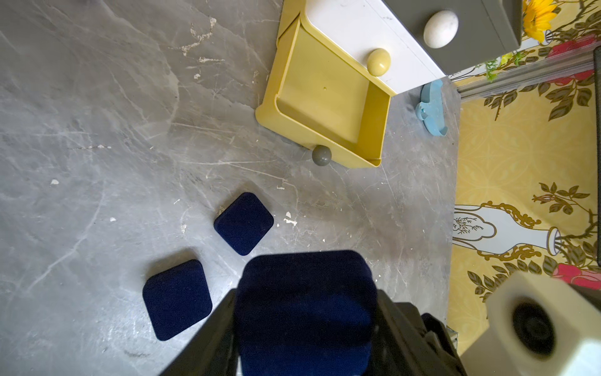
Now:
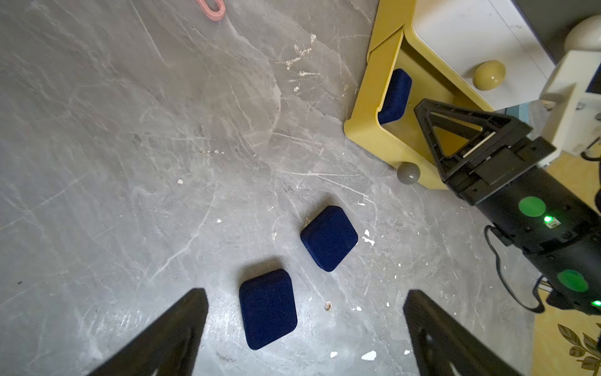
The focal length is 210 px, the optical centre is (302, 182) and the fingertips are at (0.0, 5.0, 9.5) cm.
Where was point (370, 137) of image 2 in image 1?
[278, 123]
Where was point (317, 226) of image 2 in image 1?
[230, 214]
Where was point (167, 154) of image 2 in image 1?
[32, 152]
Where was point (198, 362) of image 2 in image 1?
[101, 364]
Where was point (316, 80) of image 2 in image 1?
[221, 67]
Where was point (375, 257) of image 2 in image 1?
[298, 236]
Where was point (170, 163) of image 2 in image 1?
[37, 163]
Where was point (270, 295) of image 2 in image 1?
[177, 286]
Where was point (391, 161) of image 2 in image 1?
[307, 144]
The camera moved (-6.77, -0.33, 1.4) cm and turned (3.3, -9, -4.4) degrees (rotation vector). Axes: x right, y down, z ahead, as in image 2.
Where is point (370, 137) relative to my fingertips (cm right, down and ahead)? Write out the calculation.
In image 1: (278, 123)
Lens distortion: small
Corrected for the turn = (278, 123) rotated by (-3.3, 9, 4.4) degrees = (315, 136)
Shift in x = 315 - 370 = -55 px
Pixels from centre = 315 - 302 = 13 px
Depth = (focal length * move right - pixels from centre * move ahead) / shift = (210 * (-6.77) - 13 * 1.4) / (-55) = (-1421.7 - 18.2) / (-55) = -1439.9 / (-55) = 26.2 cm
Right of the camera ~ 8.5 cm
Down from the camera ~ -5.2 cm
From the fingertips = (right, down, depth) - fingertips = (8.5, -5.2, 26.2) - (0.0, 5.0, 9.5) = (8.5, -10.2, 16.7) cm
Would the fingertips close on that exact spot? no
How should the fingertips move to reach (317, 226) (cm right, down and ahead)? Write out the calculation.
In image 1: (230, 214)
Lens distortion: small
Corrected for the turn = (230, 214) rotated by (-3.3, 9, 4.4) degrees = (262, 221)
Shift in x = 262 - 317 = -55 px
Pixels from centre = 262 - 302 = -40 px
Depth = (focal length * move right - pixels from centre * move ahead) / shift = (210 * (-6.77) - (-40) * 1.4) / (-55) = (-1421.7 - (-56)) / (-55) = -1365.7 / (-55) = 24.8 cm
Right of the camera ~ 1.8 cm
Down from the camera ~ 4.8 cm
From the fingertips = (right, down, depth) - fingertips = (1.8, 4.8, 24.8) - (0.0, 5.0, 9.5) = (1.8, -0.2, 15.3) cm
Would the fingertips close on that exact spot? no
